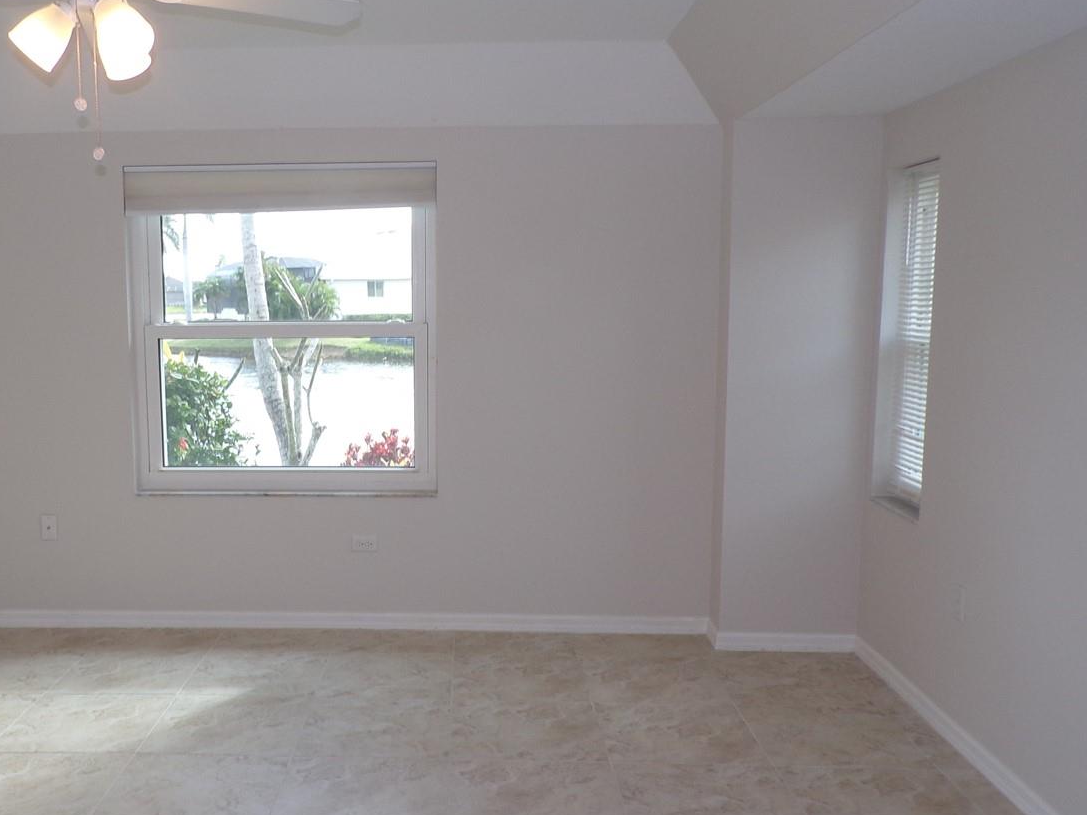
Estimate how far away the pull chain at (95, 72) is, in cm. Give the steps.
Edge pixels: (97, 51), (99, 163)
Physical size: about 24.6 cm
Apparent size = sqrt((99 - 97)^2 + (163 - 51)^2) = 112 px
Focal length: about 1110 px
Distance = focal length * physical size / apparent size = 1110 * 24.6 / 112 = 243.8 cm
